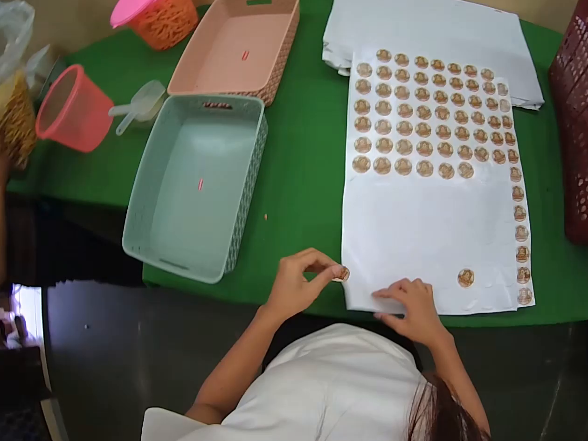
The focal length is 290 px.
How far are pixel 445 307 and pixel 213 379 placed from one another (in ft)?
1.228

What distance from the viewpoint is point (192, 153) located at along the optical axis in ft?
1.855

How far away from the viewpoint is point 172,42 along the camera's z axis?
0.653 m

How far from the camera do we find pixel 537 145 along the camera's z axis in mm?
407

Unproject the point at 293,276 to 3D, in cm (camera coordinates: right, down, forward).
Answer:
(-0.1, 7.0, 35.8)

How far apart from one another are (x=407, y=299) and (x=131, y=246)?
49.1 cm

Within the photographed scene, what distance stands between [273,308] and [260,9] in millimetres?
666

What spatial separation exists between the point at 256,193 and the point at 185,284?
0.225 metres

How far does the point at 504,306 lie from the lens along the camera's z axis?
14.40 inches

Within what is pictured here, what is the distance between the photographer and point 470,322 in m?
0.408

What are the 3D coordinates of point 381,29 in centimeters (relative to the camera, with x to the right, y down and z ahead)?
(17.7, -42.5, 50.9)

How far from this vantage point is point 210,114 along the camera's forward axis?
1.757 ft

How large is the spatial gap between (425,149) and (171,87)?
52.0 cm

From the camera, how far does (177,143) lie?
552mm

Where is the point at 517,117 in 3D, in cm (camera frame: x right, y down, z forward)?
(44.6, -21.5, 42.4)

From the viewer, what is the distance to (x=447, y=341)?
34.1 centimetres

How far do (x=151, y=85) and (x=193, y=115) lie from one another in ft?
0.519

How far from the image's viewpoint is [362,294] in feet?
1.398
